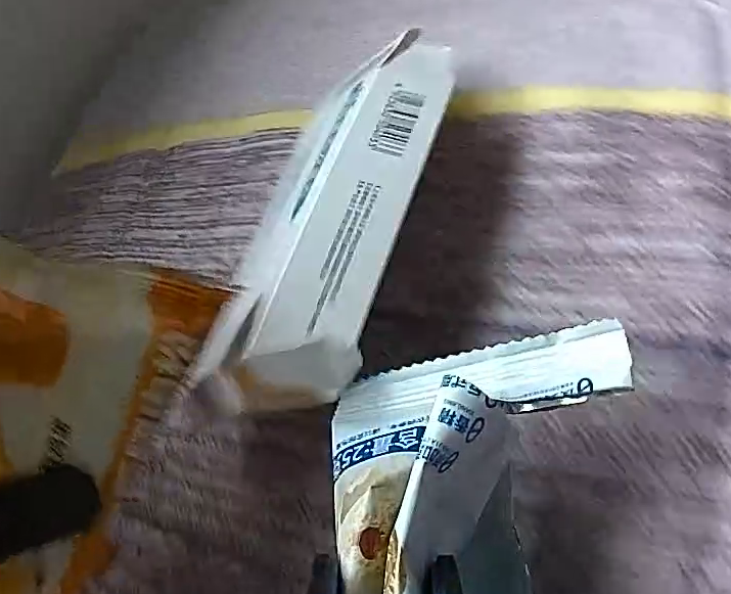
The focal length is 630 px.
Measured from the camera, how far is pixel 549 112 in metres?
0.217

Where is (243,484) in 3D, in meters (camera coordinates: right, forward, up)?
(-0.043, 0.208, -0.064)

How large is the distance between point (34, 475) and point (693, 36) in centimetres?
26.9

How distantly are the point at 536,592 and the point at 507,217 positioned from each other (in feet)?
0.388

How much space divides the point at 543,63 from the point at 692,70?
58mm

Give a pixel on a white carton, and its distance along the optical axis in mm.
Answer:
(349,222), 187 mm

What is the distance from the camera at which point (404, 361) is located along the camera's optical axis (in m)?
0.198

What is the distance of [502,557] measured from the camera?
0.125 meters

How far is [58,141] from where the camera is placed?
17.07 inches

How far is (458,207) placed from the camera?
0.707 ft

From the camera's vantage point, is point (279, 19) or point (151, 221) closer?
point (151, 221)

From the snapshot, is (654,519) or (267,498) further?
(267,498)

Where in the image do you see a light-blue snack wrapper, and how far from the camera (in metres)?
(425, 580), 0.108 metres

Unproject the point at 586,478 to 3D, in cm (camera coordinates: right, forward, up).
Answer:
(5.9, 15.6, -4.7)

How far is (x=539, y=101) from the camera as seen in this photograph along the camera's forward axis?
0.221 m

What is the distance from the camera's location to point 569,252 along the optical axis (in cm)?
18.9

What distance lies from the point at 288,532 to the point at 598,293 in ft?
0.402

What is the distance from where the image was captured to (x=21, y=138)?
1.353ft

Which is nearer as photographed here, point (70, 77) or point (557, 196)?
point (557, 196)
